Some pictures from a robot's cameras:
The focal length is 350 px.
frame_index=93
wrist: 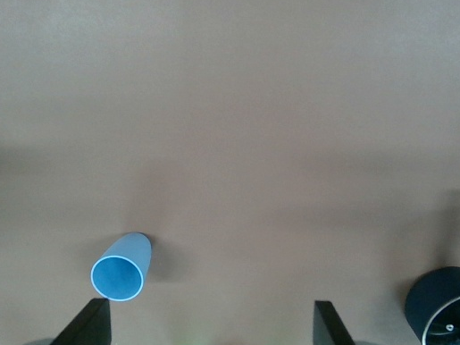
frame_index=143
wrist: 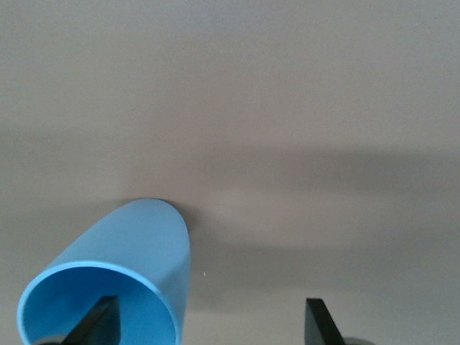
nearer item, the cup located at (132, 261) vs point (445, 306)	The cup located at (132, 261)
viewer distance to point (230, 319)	0.285 m
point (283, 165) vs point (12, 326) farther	Point (12, 326)
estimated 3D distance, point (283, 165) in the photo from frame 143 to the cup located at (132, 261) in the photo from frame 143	0.123 m
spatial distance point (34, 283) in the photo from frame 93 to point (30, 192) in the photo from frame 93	0.183 m
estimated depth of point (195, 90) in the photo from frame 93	0.532 m
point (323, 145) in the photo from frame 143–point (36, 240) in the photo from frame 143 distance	0.227 m
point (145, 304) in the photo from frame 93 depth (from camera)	0.647 m
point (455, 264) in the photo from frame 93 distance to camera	0.607 m
